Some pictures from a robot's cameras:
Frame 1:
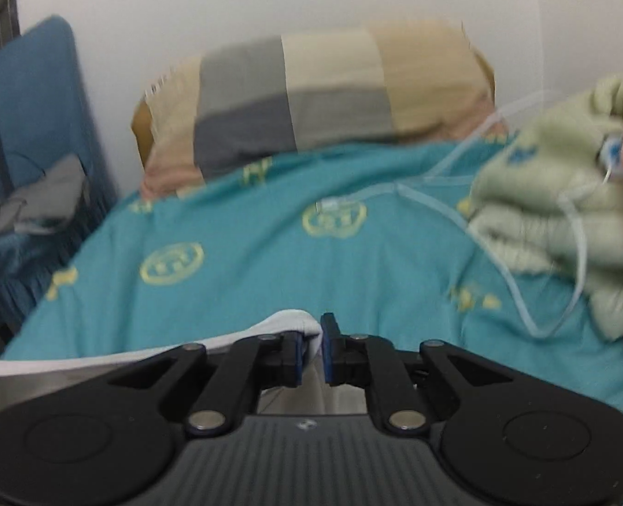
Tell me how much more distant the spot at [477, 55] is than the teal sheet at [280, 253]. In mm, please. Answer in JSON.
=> {"value_mm": 290}
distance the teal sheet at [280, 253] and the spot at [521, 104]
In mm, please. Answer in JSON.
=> {"value_mm": 857}
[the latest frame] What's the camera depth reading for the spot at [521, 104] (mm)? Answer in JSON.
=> {"value_mm": 762}
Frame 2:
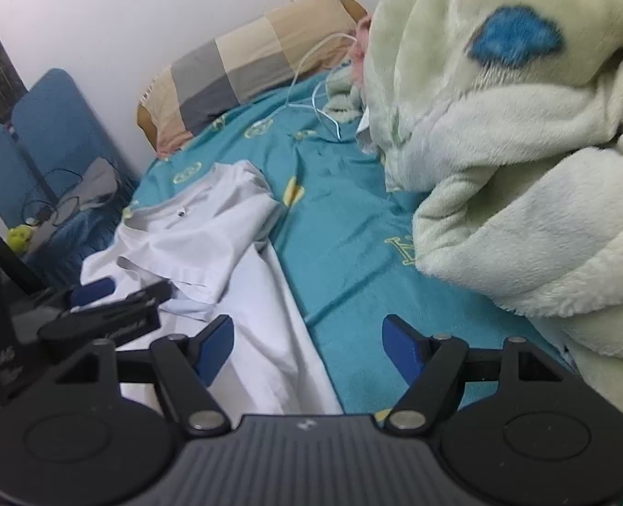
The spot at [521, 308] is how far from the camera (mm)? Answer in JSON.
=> {"value_mm": 148}
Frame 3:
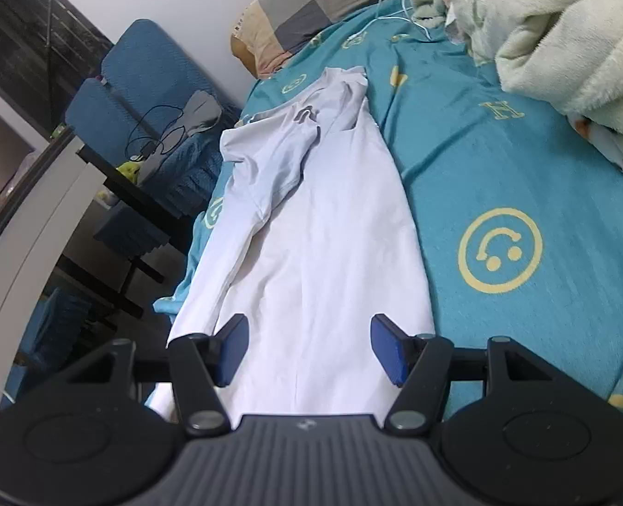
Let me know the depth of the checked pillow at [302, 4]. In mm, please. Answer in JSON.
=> {"value_mm": 825}
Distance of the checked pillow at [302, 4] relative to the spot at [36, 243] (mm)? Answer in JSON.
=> {"value_mm": 968}
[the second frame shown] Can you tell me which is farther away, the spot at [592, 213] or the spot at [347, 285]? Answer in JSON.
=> {"value": "spot at [347, 285]"}
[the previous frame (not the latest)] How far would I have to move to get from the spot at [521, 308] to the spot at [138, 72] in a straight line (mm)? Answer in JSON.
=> {"value_mm": 1299}
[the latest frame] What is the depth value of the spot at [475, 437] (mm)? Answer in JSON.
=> {"value_mm": 49}
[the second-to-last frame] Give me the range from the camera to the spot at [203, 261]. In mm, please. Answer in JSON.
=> {"value_mm": 371}
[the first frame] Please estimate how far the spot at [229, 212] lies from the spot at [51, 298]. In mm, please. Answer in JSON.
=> {"value_mm": 256}
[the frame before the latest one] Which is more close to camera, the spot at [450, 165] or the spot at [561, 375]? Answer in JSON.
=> {"value": "spot at [561, 375]"}
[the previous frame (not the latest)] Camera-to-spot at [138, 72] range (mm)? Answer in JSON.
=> {"value_mm": 994}
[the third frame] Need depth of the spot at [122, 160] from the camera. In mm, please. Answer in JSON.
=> {"value_mm": 1364}
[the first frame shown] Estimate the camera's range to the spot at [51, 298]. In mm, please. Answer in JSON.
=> {"value_mm": 331}
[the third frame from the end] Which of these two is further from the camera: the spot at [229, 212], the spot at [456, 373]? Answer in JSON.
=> {"value": "spot at [229, 212]"}
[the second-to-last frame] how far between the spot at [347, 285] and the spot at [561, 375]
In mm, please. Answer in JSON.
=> {"value_mm": 247}
